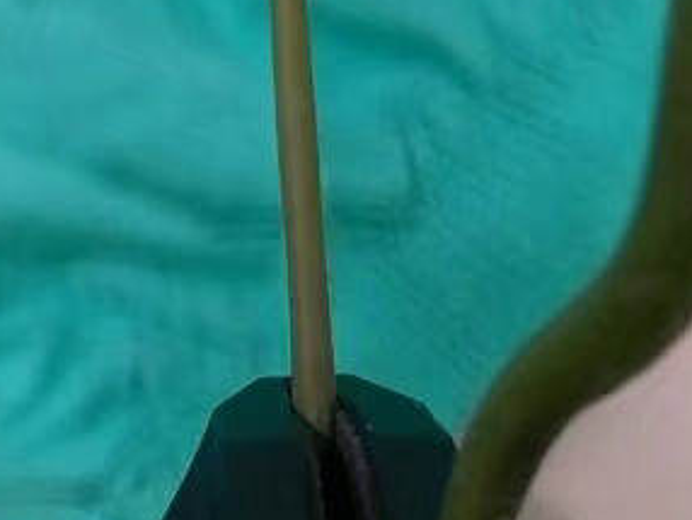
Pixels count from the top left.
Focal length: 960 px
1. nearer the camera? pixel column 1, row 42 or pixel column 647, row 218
Pixel column 647, row 218 is nearer the lens.
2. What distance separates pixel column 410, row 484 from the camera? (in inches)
The camera is 2.9 inches from pixel column 410, row 484.
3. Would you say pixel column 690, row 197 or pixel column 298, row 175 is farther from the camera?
Pixel column 298, row 175 is the more distant one.
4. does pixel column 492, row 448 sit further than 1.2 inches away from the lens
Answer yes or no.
Yes
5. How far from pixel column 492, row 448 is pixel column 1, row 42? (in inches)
That's roughly 5.0 inches.
